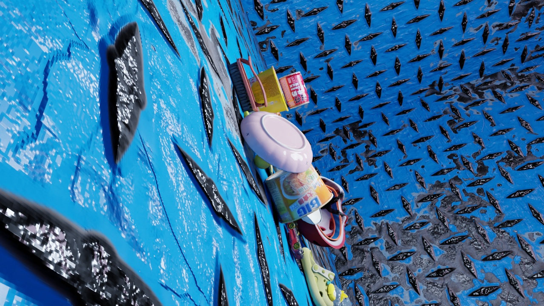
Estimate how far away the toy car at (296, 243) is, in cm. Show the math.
Edges: (289, 223), (299, 259)
Real span ≈ 9.8 cm
Span in the image = sqrt((299 - 289)^2 + (259 - 223)^2) = 37 px
Focal length ≈ 390 px
Distance from the camera = focal length * real span / span in the image = 390 * 9.8 / 37 = 103.3 cm
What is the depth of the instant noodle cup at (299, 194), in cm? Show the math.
Edges: (278, 214), (332, 193)
Real span ≈ 14.3 cm
Span in the image = sqrt((332 - 278)^2 + (214 - 193)^2) = 58 px
Distance from the camera = focal length * real span / span in the image = 390 * 14.3 / 58 = 96.2 cm
